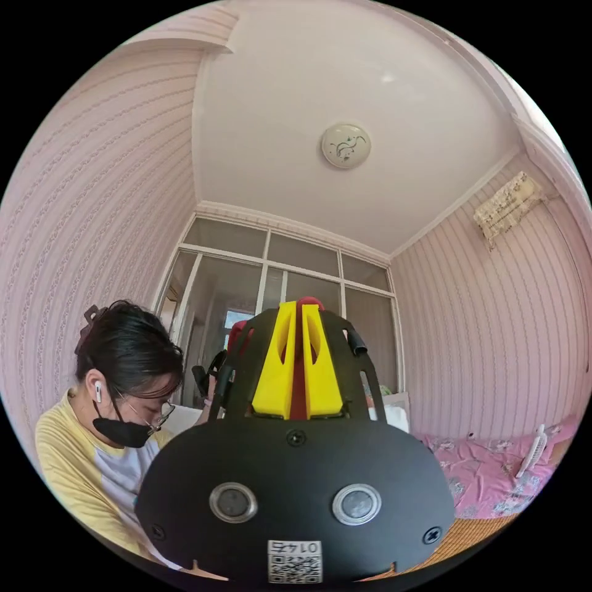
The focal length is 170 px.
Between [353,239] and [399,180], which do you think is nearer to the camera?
[399,180]

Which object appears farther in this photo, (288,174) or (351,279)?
(351,279)

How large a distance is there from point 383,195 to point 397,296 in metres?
1.434

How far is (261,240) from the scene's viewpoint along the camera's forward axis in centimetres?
206.3

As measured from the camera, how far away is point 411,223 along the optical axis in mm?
1753

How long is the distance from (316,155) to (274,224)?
39.85 inches

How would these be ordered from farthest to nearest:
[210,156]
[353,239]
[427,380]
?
[353,239]
[427,380]
[210,156]

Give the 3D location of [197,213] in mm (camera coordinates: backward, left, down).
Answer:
(-1778, 1251, -1099)

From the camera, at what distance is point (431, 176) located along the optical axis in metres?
1.093

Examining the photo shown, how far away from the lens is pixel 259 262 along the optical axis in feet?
6.477

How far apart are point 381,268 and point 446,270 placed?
1054 mm

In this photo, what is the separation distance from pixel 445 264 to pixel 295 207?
190.4cm

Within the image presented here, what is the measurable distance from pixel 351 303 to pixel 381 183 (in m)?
1.473

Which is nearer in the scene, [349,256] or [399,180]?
[399,180]

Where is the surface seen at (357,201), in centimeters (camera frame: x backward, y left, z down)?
(-165.4, -66.4, -110.1)

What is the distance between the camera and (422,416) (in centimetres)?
154.6

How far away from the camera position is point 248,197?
1.755m

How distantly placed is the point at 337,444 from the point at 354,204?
6.885ft

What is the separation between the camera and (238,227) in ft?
6.585

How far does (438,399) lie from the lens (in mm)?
1432

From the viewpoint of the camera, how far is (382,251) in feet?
7.883

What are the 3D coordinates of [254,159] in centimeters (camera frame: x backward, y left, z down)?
(-128.5, 40.4, -135.1)

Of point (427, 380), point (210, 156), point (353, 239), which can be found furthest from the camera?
point (353, 239)
